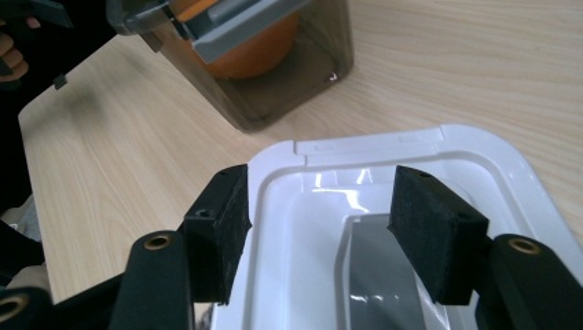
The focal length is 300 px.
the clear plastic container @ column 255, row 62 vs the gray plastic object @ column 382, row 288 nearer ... The gray plastic object.
